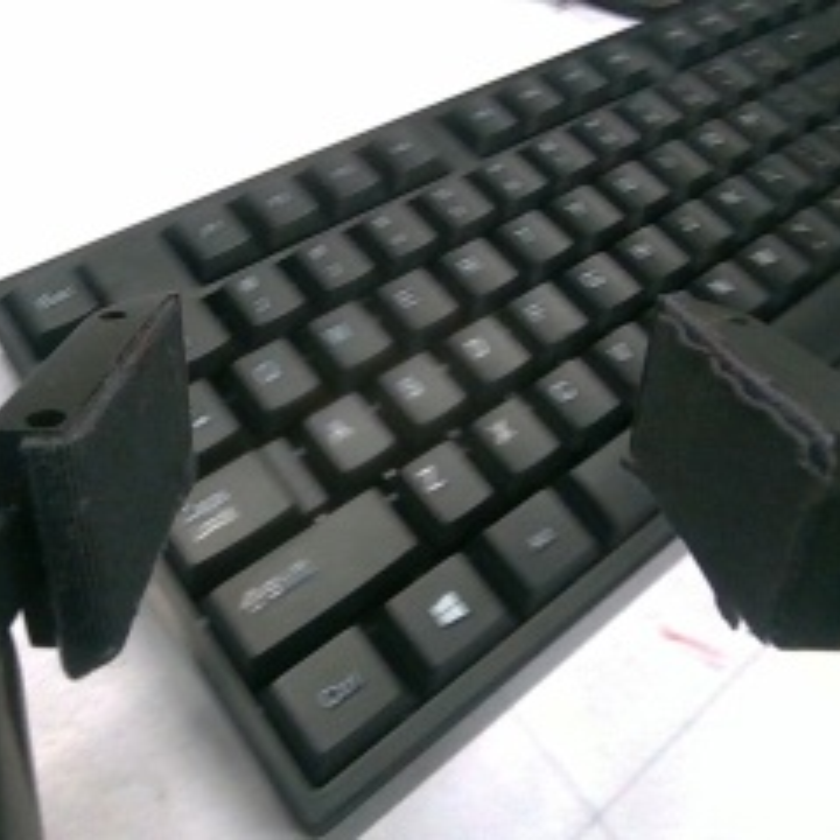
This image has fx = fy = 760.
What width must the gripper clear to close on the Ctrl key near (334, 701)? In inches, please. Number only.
0.8
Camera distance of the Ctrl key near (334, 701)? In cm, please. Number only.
12.4
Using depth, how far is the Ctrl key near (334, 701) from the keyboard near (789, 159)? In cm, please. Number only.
20.3
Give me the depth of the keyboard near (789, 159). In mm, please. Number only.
221
